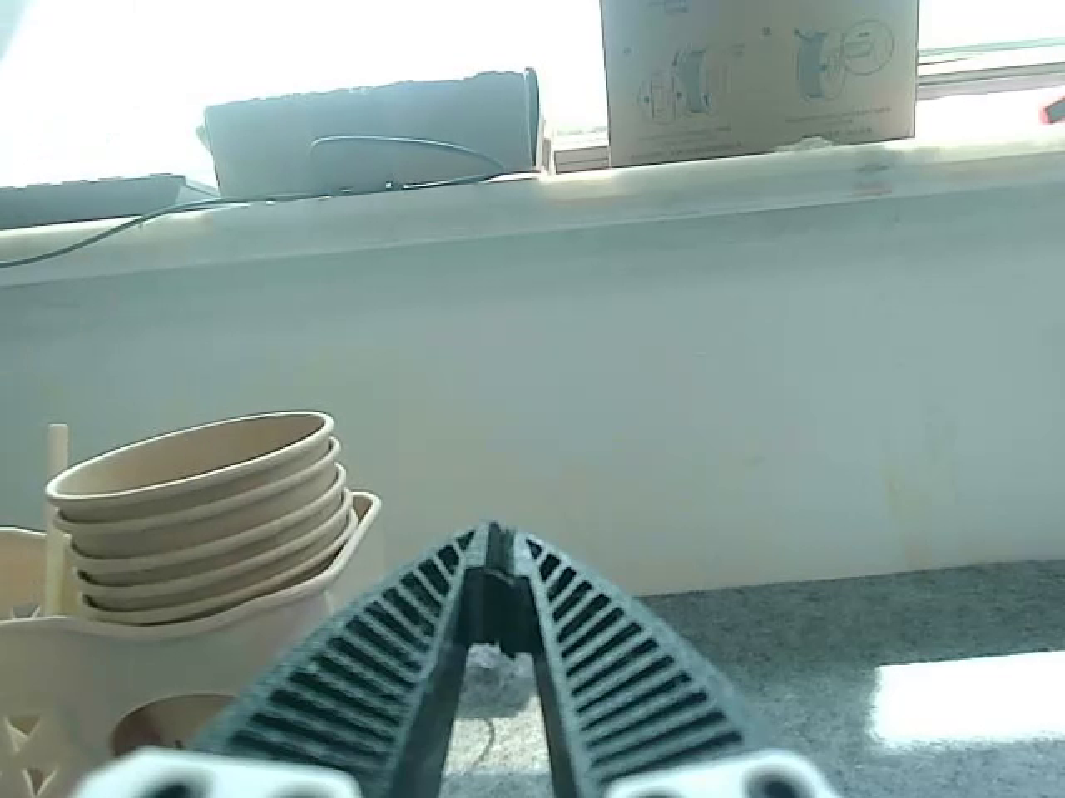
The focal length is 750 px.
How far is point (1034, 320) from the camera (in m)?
0.463
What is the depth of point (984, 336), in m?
0.466
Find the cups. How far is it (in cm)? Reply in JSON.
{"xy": [200, 499], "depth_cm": 18.1}
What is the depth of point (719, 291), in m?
0.462
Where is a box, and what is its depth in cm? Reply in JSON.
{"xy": [757, 75], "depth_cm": 46.6}
